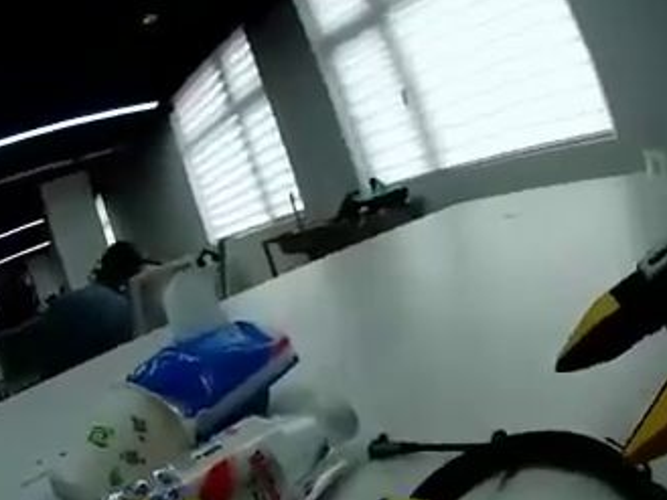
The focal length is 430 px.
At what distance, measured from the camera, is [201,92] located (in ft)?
13.73

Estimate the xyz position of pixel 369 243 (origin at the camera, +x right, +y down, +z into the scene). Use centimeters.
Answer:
(11.9, -2.0, 140.5)

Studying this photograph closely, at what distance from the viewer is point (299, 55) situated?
3060 mm

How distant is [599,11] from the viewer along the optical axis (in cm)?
156.8

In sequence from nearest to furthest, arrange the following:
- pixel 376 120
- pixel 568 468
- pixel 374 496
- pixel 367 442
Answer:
1. pixel 568 468
2. pixel 374 496
3. pixel 367 442
4. pixel 376 120

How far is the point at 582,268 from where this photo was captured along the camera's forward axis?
475mm

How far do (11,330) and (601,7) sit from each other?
3724 mm

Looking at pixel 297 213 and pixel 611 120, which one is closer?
pixel 611 120

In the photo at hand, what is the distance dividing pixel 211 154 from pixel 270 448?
4.47 meters

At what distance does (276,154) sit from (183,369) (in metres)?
3.49

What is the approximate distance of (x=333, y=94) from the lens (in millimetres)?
2953

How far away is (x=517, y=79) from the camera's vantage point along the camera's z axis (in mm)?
2022

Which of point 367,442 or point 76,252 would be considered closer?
point 367,442

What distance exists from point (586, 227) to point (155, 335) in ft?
3.18

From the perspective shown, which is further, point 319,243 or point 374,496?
point 319,243

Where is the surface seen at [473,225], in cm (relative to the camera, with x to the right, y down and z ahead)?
(36.6, -6.9, 108.7)

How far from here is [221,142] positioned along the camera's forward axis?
13.669 ft

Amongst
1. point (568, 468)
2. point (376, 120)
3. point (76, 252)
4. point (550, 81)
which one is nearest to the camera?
point (568, 468)

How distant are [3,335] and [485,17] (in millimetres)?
3370

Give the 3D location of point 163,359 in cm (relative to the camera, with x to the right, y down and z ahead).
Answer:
(-13.5, 8.5, 31.3)

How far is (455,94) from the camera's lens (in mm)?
2326

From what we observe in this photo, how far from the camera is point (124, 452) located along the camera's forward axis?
0.21 m

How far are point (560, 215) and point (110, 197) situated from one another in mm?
5439
